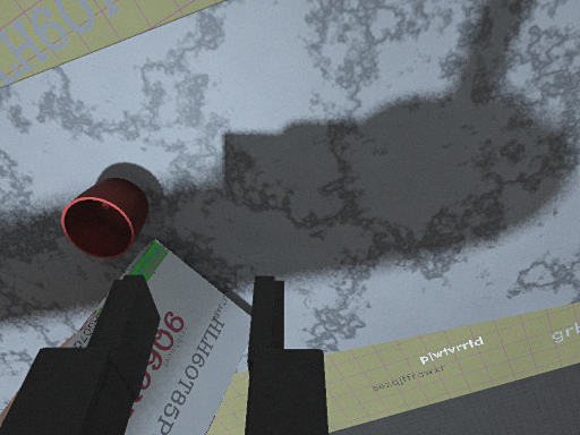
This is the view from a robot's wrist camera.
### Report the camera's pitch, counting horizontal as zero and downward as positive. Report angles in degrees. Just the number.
61

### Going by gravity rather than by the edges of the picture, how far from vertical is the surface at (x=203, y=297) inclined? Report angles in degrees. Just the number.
24

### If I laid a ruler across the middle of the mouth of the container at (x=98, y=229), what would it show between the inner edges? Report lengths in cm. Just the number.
3

